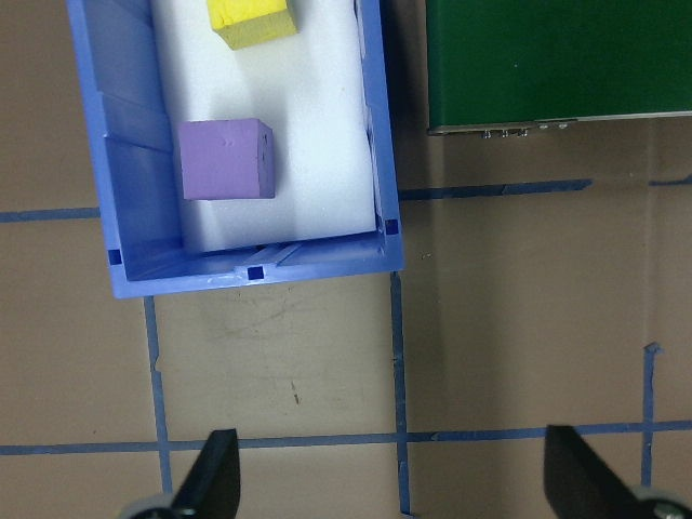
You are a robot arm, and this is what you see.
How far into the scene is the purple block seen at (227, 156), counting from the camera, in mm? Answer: The camera is 379 millimeters from the purple block seen at (227, 156).
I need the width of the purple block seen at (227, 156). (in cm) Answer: Roughly 7.2 centimeters.
